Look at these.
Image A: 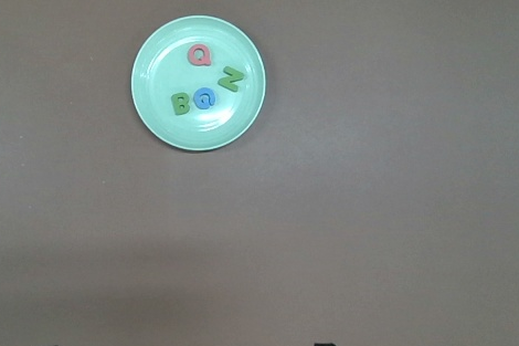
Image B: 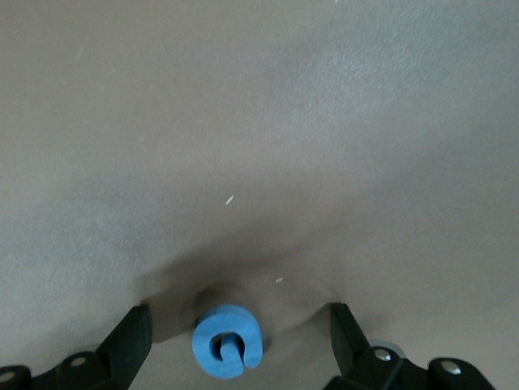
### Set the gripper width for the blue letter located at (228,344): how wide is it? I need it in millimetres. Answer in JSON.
{"value_mm": 32}

